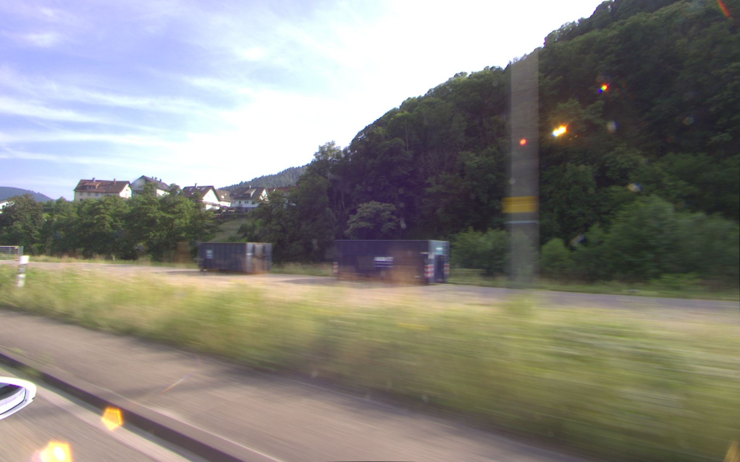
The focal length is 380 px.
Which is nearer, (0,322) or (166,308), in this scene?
(166,308)

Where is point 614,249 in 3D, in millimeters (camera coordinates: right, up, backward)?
(18249, -816, -28264)

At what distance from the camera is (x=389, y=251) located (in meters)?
23.2

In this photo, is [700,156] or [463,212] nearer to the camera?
[700,156]

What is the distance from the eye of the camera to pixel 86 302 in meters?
7.25

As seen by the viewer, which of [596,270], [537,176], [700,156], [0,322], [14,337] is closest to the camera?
[14,337]

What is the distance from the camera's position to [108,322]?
630 centimetres

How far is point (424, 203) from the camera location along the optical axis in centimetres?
7656

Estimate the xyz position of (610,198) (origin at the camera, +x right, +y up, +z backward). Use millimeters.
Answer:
(36737, 5850, -57951)

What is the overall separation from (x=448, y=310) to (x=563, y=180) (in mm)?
61239

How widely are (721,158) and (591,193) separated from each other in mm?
21885

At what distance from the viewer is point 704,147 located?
6732 centimetres

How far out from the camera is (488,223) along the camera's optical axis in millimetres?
76670

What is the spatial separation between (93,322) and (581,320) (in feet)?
39.5

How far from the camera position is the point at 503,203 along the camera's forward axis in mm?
70110

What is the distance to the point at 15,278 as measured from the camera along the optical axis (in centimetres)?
961

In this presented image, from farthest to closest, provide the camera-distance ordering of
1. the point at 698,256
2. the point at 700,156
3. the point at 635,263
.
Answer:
the point at 700,156
the point at 635,263
the point at 698,256

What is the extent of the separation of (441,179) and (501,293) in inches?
2301

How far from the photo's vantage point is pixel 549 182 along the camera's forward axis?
69025 millimetres

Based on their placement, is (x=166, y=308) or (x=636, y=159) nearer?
(x=166, y=308)

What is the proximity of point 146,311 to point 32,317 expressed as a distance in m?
2.97

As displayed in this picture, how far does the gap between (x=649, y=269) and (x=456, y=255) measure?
46.8 ft

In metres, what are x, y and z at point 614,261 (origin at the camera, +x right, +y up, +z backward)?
(17.19, -1.63, -26.60)
